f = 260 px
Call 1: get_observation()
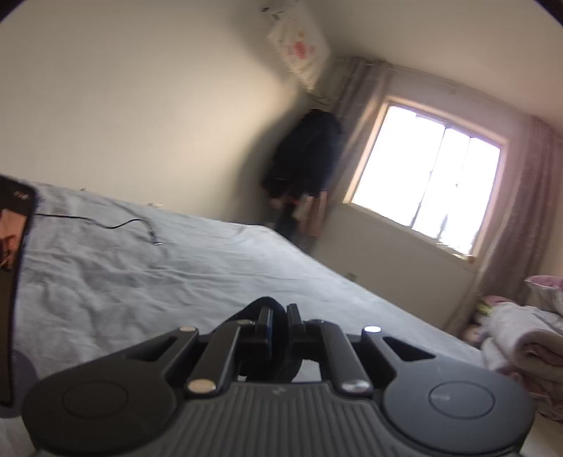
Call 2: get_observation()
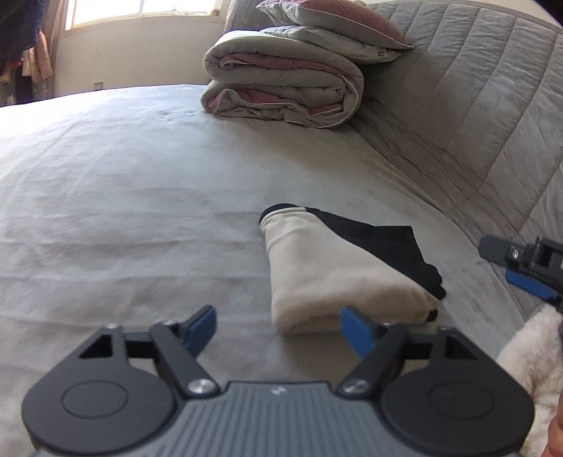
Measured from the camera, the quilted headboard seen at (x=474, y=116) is 0.4 m away.
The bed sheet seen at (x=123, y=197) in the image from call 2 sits 0.3 m from the camera.
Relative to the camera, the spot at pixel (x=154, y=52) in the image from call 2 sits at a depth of 1.5 m.
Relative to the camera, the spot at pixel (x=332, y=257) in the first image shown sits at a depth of 2.5 m.
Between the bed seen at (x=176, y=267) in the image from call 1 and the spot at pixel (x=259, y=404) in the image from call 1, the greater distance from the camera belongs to the bed seen at (x=176, y=267) in the image from call 1.
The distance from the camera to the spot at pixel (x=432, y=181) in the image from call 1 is 2.2 m.
